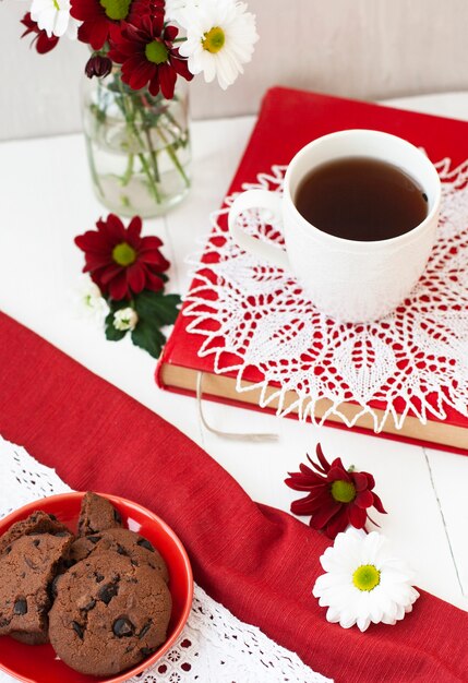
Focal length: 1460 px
the dark tea in mug @ 361,200 estimated length (cm)	7
the glass jar vase measured width (cm)	6
the white chrysanthemum flower @ 363,582 aperture needed (cm)	5
distance from the glass jar vase @ 136,146 to the white ceramic mug @ 343,259 (cm)	18
